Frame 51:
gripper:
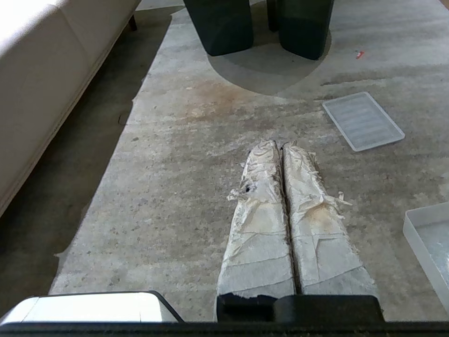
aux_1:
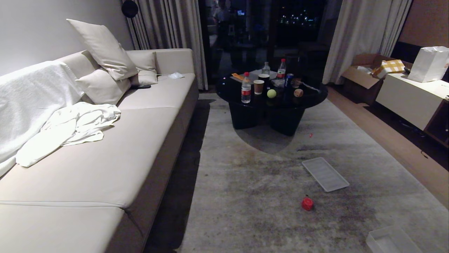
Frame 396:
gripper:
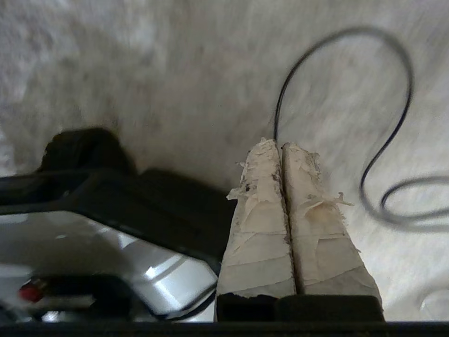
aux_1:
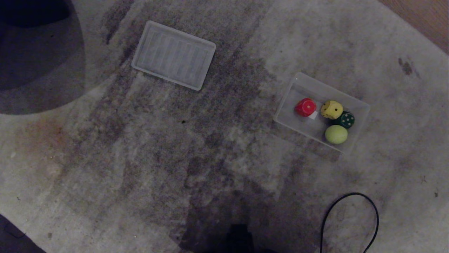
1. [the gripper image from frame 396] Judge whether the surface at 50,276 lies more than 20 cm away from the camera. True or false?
true
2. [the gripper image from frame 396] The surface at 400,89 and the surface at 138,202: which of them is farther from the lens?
the surface at 400,89
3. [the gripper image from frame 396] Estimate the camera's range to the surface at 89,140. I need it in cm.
48.1 cm
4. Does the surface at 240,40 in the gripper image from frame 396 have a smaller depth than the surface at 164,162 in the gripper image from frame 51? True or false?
true
